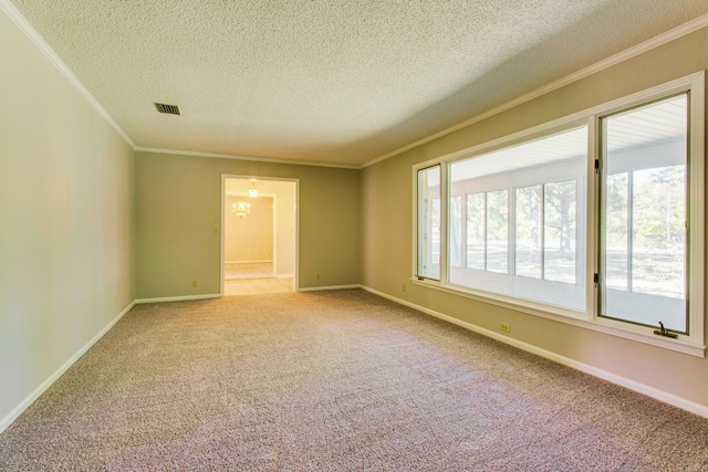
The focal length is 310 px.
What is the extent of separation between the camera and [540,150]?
4824mm

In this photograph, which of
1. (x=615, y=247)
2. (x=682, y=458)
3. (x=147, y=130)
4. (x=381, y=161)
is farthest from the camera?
(x=381, y=161)

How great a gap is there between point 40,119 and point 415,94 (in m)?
3.20

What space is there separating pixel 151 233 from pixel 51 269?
3.12 meters

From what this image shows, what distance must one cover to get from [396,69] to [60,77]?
9.48ft

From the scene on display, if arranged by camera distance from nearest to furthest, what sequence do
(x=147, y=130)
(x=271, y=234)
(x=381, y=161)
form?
(x=147, y=130) → (x=381, y=161) → (x=271, y=234)

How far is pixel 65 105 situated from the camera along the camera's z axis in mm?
2768

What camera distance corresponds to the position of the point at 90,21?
2123mm

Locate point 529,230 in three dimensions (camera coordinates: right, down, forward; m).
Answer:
(3.54, -0.11, 6.29)

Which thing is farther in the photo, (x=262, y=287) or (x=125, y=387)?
(x=262, y=287)

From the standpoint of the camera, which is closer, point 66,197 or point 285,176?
point 66,197

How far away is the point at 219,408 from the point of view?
7.09ft

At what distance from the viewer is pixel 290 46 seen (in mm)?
2412

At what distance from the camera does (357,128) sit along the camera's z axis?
4355 mm

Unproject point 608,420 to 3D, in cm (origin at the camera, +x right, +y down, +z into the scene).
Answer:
(165, 120, 202)

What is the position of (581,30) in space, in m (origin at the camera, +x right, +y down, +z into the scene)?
(1.60, -1.45, 2.19)

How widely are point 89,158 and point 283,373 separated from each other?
120 inches

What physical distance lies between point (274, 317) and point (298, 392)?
7.30 ft

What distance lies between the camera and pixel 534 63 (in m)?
2.63

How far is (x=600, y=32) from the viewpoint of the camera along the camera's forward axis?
7.26 feet

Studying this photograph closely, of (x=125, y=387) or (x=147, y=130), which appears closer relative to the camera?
(x=125, y=387)

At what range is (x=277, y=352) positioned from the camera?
10.5 ft

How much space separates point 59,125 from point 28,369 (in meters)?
1.94
